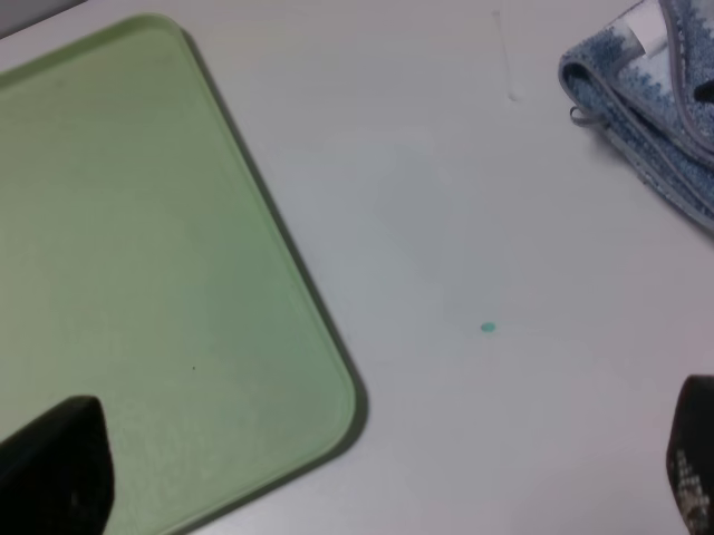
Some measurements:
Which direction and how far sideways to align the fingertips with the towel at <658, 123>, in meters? It comes to 0.176 meters right.
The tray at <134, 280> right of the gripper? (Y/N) N.
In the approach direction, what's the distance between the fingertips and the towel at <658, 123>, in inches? 12.2 inches forward.
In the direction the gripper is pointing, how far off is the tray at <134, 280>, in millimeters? 317 millimeters in the pointing direction.
